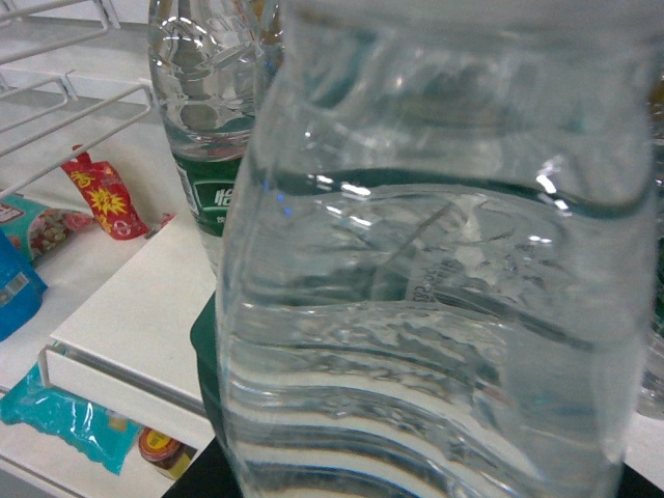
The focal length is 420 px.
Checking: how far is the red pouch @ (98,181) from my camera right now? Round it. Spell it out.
sixty-five centimetres
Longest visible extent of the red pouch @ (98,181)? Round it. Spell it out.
sixteen centimetres
